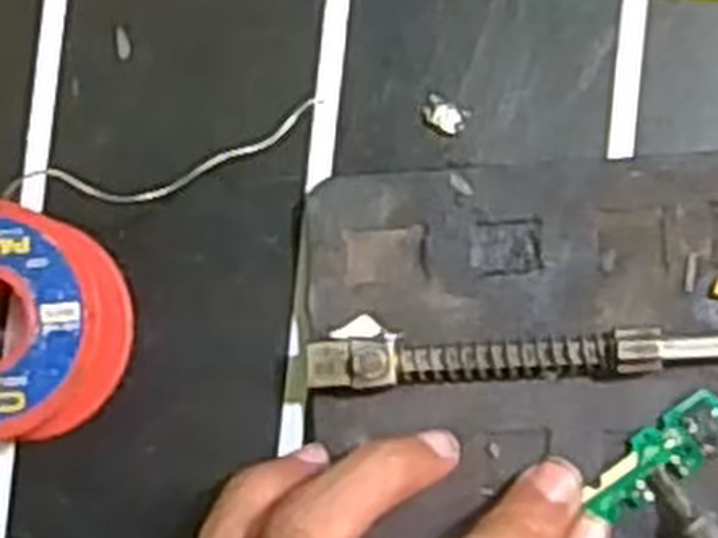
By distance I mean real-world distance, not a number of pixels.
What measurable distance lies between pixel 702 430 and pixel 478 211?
71mm

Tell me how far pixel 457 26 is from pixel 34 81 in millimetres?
105

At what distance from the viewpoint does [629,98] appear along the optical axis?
12.21 inches

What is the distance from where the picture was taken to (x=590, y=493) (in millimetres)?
290

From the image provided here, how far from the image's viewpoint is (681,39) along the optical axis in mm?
311

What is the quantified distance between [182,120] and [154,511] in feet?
0.313

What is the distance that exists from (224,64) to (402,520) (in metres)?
0.119

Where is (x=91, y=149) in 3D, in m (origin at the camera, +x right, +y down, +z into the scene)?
(-0.065, -0.029, 0.322)

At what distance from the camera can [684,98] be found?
0.309 m

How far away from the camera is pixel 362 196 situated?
1.003ft

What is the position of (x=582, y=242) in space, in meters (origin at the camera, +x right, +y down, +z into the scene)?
(0.051, -0.006, 0.299)

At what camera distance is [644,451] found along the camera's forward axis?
0.953 feet

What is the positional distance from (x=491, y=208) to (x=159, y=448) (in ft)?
0.321

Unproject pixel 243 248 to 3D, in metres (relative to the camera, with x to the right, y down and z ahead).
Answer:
(-0.028, -0.005, 0.316)

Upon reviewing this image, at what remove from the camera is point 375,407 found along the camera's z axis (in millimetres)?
300

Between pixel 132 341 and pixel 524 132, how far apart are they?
0.350 feet

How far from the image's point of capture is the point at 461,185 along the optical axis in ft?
0.994

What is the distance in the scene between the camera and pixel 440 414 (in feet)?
0.975
